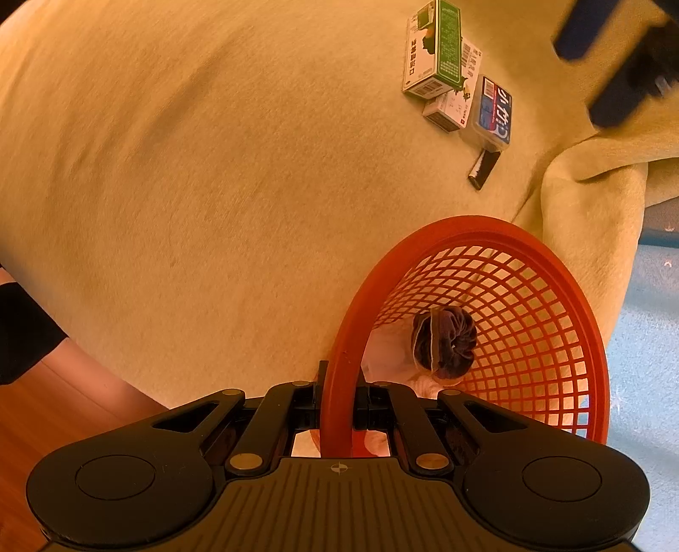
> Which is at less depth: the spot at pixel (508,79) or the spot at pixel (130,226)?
The spot at pixel (130,226)
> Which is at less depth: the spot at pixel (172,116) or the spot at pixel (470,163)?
The spot at pixel (172,116)
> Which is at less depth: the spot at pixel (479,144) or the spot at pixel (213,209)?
The spot at pixel (213,209)
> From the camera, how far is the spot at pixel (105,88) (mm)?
154 mm
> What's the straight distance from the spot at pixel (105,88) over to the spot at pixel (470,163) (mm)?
368 mm
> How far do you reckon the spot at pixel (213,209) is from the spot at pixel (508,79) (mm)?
419 mm
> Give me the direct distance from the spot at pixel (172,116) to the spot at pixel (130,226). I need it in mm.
91 mm
